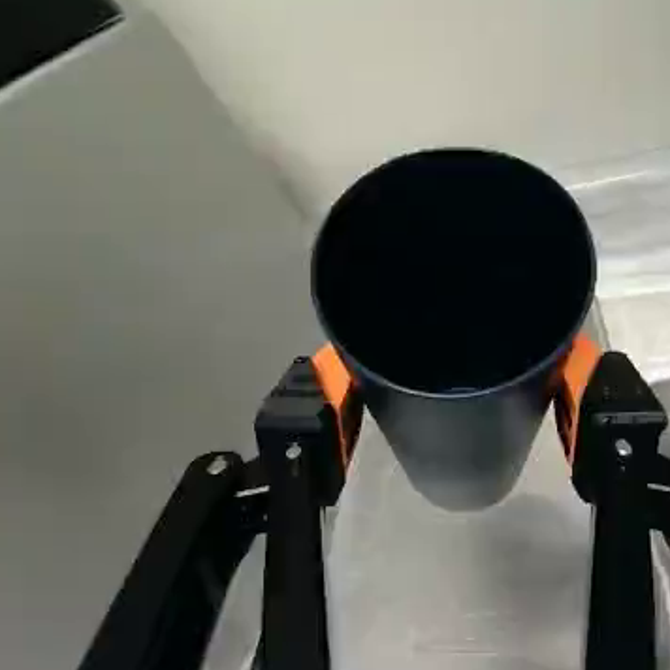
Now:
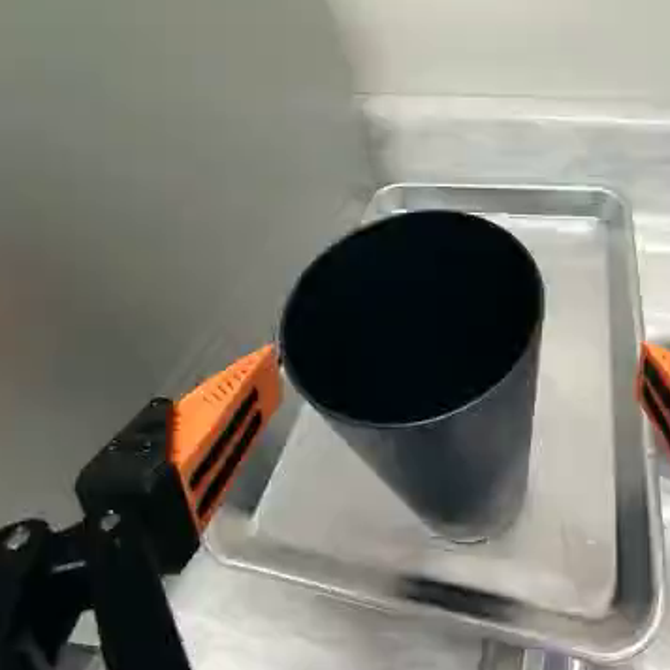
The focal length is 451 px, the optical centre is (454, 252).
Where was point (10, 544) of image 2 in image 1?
on the gripper
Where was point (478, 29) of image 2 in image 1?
[410, 144]
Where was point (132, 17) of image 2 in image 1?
[108, 269]
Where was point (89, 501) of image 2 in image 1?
on the gripper
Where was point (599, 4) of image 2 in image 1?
[506, 102]
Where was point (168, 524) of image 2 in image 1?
on the gripper
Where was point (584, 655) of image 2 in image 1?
out of view
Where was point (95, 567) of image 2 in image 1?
on the gripper
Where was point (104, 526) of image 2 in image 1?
on the gripper
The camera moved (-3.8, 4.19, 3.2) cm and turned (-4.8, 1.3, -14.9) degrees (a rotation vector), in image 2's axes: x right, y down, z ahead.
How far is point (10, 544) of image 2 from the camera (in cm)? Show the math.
Same point in image 1: it moves with the camera, so can't triangulate
Estimated depth ~ 9.7 cm
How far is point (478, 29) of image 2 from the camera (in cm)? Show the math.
Same point in image 1: (410, 144)
Lens distortion: small
Without the rotation = (410, 144) rotated by (4.8, -1.3, 14.9) degrees = (434, 94)
Parallax in y = 94 - 29 = 65 px
Pixels from centre = 94 - 252 = -158 px
Depth = (focal length * move down - pixels from centre * move ahead) / parallax = (451 * 4.19 - (-158) * 3.2) / 65 = (1889.69 - (-505.6)) / 65 = 2395.29 / 65 = 36.9 cm
